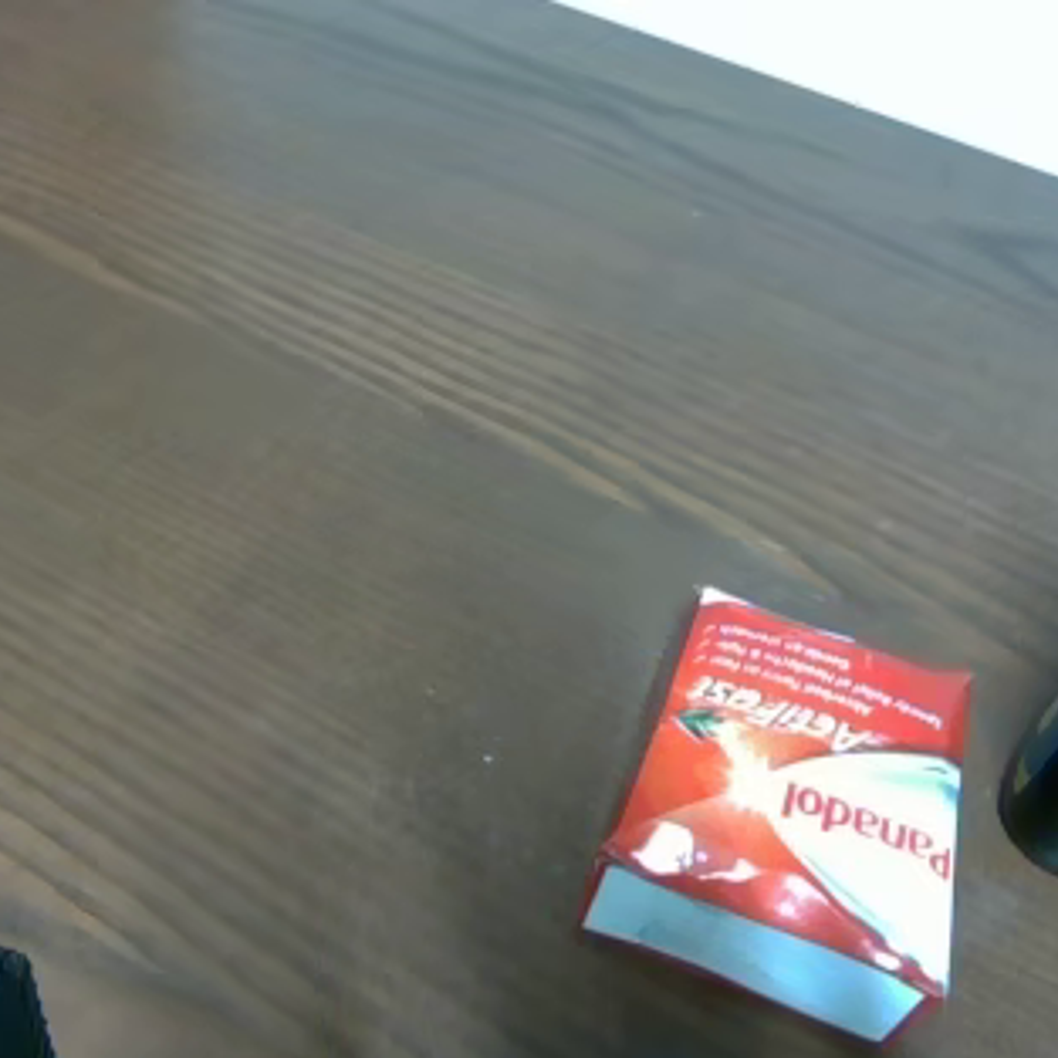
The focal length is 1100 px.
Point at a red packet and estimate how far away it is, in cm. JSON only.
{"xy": [782, 846], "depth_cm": 22.1}
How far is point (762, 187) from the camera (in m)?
0.482
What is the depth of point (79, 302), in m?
0.357
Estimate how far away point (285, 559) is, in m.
0.298
